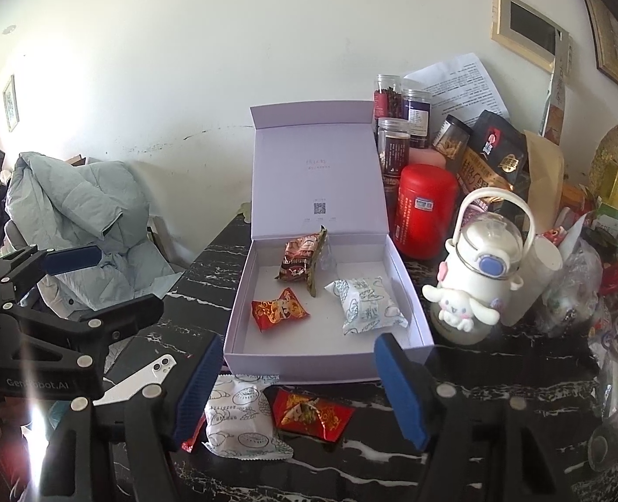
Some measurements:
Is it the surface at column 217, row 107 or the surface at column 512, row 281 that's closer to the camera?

The surface at column 512, row 281

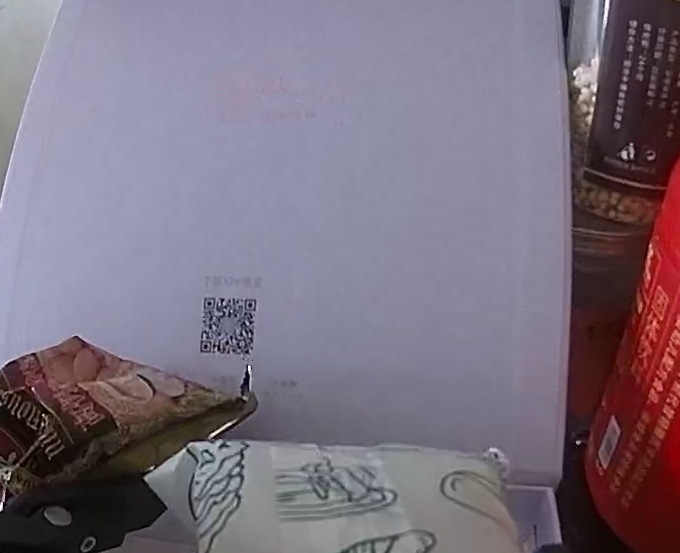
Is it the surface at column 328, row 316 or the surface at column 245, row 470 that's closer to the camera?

The surface at column 245, row 470

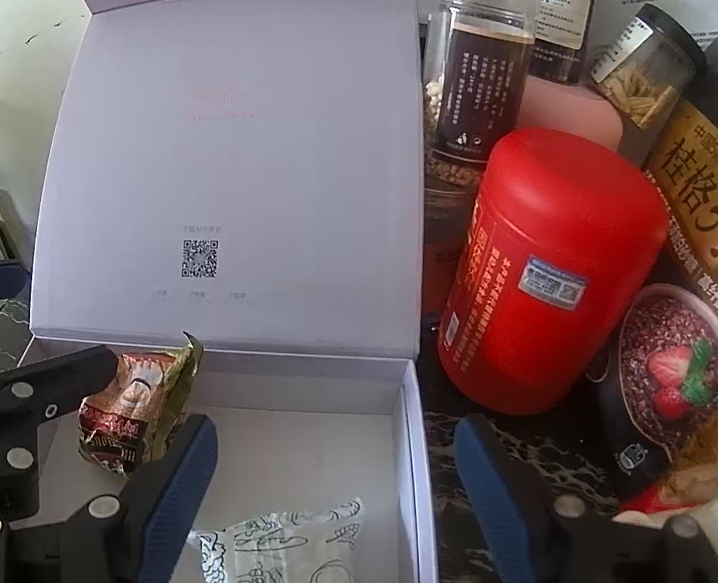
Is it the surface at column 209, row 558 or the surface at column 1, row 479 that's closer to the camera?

The surface at column 1, row 479

